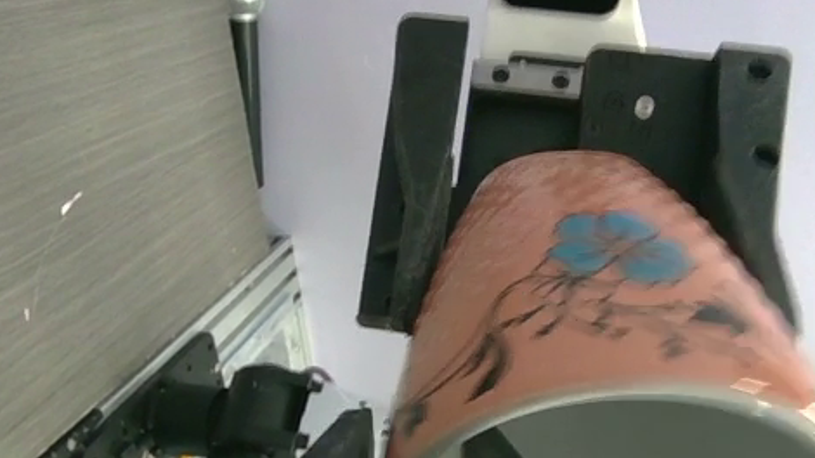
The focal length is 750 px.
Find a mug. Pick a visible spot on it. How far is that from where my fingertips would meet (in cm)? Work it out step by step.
Where the fingertips would meet: pixel (409, 413), depth: about 14.9 cm
Mug: pixel (606, 344), depth: about 10.7 cm
Ahead = object depth - fingertip depth = 10.7 - 14.9 = -4.2 cm
Right of the fingertips: about 2.9 cm
Down from the fingertips: about -1.5 cm
Straight-line distance = sqrt(ahead^2 + right^2 + down^2) = sqrt((-4.2)^2 + 2.9^2 + (-1.5)^2) = 5.3 cm
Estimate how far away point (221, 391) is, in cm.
63.2
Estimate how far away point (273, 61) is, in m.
0.800
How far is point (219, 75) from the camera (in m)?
0.732
